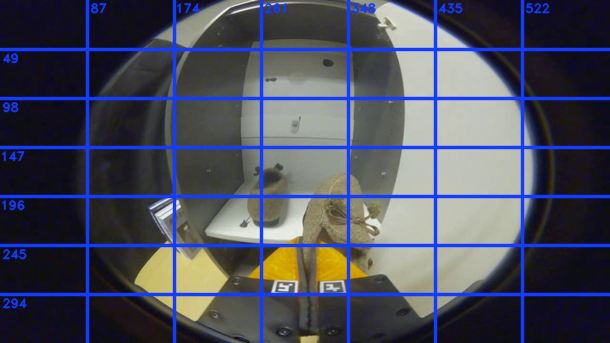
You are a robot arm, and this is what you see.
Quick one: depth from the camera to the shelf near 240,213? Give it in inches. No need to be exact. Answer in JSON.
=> {"estimate_in": 11}
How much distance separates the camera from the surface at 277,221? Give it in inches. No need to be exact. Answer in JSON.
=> {"estimate_in": 11}
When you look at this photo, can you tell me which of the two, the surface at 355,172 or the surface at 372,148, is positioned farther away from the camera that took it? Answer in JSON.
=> {"estimate": "surface at 355,172"}
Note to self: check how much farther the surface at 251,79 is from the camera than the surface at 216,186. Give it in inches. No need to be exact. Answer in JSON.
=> {"estimate_in": 3}
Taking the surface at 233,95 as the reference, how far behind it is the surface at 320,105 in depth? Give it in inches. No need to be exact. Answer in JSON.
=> {"estimate_in": 3}
